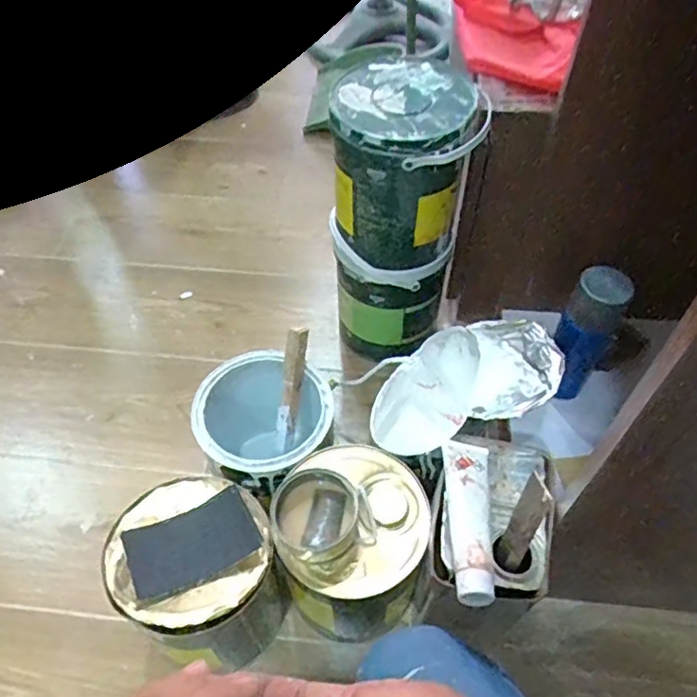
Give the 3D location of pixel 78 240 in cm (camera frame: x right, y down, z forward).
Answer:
(-52.7, -21.1, 117.8)

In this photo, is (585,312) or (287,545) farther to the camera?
(585,312)

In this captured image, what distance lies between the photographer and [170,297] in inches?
42.50

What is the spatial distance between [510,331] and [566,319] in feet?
0.372

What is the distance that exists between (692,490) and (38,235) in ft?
3.882

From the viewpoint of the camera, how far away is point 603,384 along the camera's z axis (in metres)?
0.861

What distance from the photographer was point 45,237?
1.180m

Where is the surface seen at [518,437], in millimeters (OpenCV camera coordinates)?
(232, 121, 825)

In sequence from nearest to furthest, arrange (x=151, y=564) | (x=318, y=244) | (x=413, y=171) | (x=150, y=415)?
(x=151, y=564)
(x=413, y=171)
(x=150, y=415)
(x=318, y=244)

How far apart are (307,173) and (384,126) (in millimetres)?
584

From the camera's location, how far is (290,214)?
1172 millimetres

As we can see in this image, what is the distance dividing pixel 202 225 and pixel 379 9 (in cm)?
76.8

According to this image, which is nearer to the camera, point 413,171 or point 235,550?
point 235,550

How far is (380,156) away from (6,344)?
0.736 meters

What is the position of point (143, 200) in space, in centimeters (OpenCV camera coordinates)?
(-42.6, -30.8, 125.7)

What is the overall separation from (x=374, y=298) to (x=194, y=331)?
1.114ft

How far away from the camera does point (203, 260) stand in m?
1.133

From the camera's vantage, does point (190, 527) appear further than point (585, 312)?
No

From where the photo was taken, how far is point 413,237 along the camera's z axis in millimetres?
764

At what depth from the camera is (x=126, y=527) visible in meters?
0.625

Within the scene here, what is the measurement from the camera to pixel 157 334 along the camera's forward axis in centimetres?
102.8

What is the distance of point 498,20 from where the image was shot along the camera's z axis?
30.97 inches

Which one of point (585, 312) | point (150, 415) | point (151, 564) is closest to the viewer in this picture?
point (151, 564)
